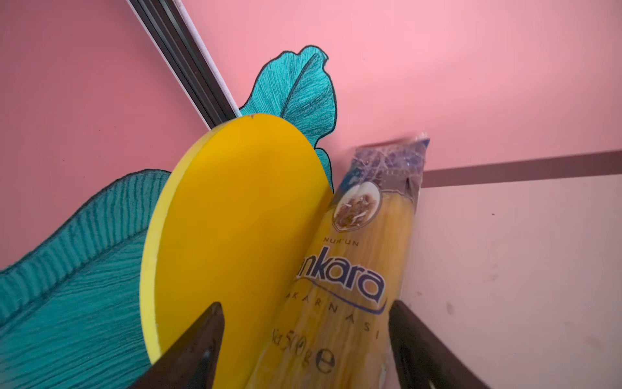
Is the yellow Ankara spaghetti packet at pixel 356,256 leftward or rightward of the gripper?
right
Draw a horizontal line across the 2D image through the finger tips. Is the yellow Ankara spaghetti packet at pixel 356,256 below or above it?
above
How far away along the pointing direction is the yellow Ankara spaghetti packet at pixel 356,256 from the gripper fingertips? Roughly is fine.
5 cm
